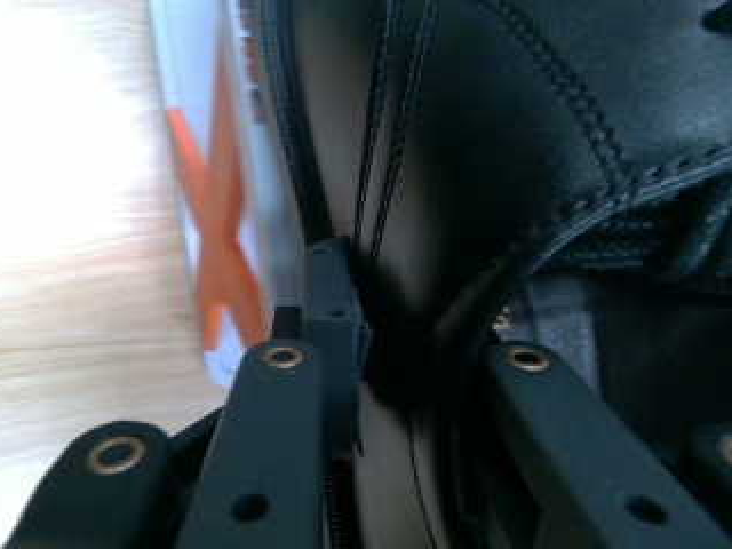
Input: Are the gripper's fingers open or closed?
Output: The gripper's fingers are open, with a gap between them.
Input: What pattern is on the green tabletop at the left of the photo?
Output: It's not green; it's pale wood grain.
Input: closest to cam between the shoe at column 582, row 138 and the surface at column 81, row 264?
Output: The shoe at column 582, row 138.
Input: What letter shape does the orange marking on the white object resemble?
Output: The orange marking is shaped like an X.
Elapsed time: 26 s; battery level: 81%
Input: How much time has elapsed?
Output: 26 s
